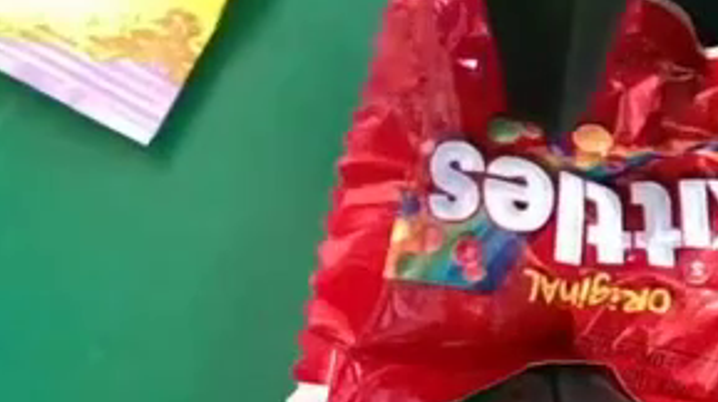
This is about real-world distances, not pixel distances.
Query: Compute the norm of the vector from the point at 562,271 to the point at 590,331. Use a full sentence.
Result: Taking depth into account, the point at 562,271 and the point at 590,331 are 0.8 centimetres apart.
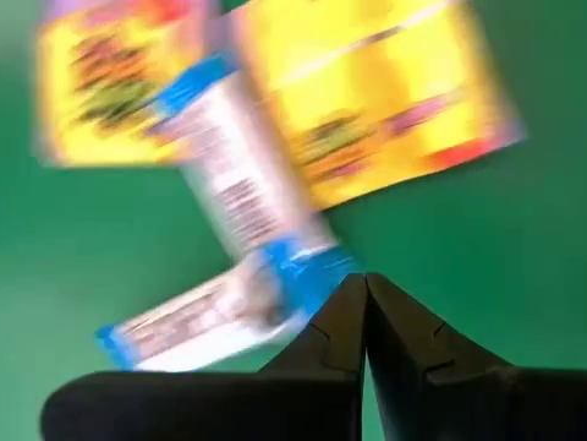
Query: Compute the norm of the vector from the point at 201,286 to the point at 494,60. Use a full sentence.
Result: Taking depth into account, the point at 201,286 and the point at 494,60 are 13.4 centimetres apart.
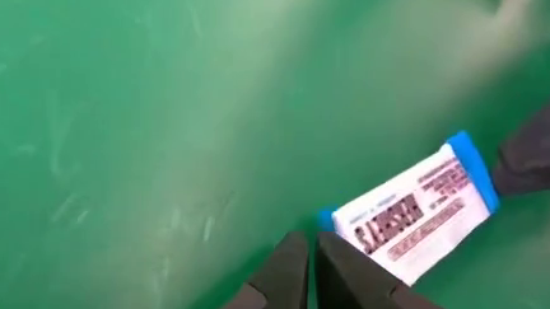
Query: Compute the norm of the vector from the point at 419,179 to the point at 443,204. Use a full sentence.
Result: Taking depth into account, the point at 419,179 and the point at 443,204 are 1.2 centimetres apart.
